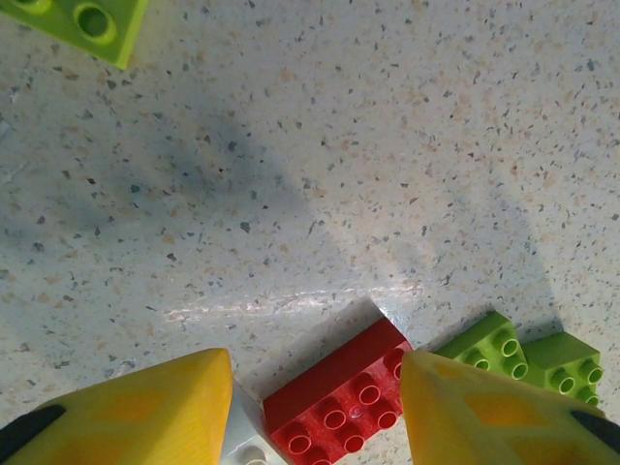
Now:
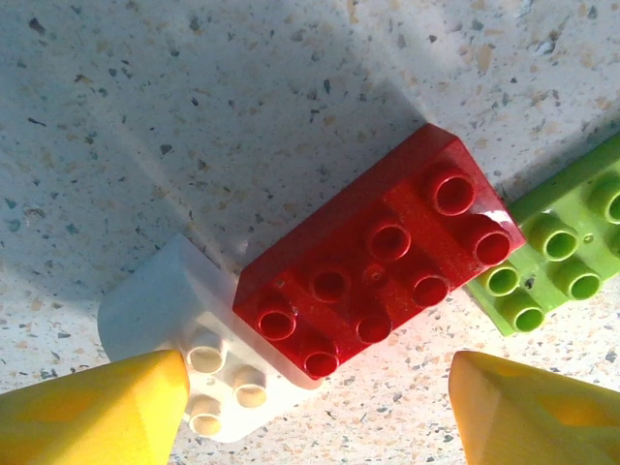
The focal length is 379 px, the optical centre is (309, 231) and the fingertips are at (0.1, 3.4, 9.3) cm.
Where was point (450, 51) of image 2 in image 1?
[399, 282]
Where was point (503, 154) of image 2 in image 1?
[422, 333]
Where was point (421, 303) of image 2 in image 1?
[382, 427]
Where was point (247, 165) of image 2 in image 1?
[280, 337]
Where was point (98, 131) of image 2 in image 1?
[191, 315]
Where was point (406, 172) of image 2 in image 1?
[378, 354]
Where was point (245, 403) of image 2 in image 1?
out of view
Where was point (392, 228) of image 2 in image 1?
[372, 387]
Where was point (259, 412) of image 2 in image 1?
out of view
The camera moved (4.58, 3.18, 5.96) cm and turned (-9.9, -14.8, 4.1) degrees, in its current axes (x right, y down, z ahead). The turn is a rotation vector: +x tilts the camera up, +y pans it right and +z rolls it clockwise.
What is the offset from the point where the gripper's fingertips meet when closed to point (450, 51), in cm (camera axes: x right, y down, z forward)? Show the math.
Match in image 1: (399, 282)
Lens distortion: small
Without the rotation = (399, 282) rotated by (9.9, 14.8, -4.1) degrees = (512, 207)
Parallax in y = 207 - 51 = 156 px
Pixels from centre = 207 - 231 = -24 px
Depth = (focal length · move down - pixels from centre · move ahead) / parallax = (379 · 3.18 - (-24) · 5.96) / 156 = (1205.22 - (-143.04)) / 156 = 1348.26 / 156 = 8.6 cm
Right of the camera = (x - centre x) · depth / focal length = (450 - 309) · 8.6 / 379 = 3.2 cm
Down from the camera = (y - centre y) · depth / focal length = (51 - 231) · 8.6 / 379 = -4.1 cm
Offset = (right, down, depth) - fingertips = (3.2, -4.1, 8.6) - (0.1, 3.4, 9.3) = (3.1, -7.5, -0.7) cm
Between the fingers? no
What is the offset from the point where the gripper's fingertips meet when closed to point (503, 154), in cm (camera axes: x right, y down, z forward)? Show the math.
Match in image 1: (422, 333)
Lens distortion: small
Without the rotation = (422, 333) rotated by (9.9, 14.8, -4.1) degrees = (540, 260)
Parallax in y = 260 - 154 = 106 px
Pixels from centre = 260 - 231 = 29 px
Depth = (focal length · move down - pixels from centre · move ahead) / parallax = (379 · 3.18 - 29 · 5.96) / 106 = (1205.22 - 172.84) / 106 = 1032.38 / 106 = 9.7 cm
Right of the camera = (x - centre x) · depth / focal length = (503 - 309) · 9.7 / 379 = 5.0 cm
Down from the camera = (y - centre y) · depth / focal length = (154 - 231) · 9.7 / 379 = -2.0 cm
Offset = (right, down, depth) - fingertips = (5.0, -2.0, 9.7) - (0.1, 3.4, 9.3) = (4.9, -5.4, 0.4) cm
Between the fingers? no
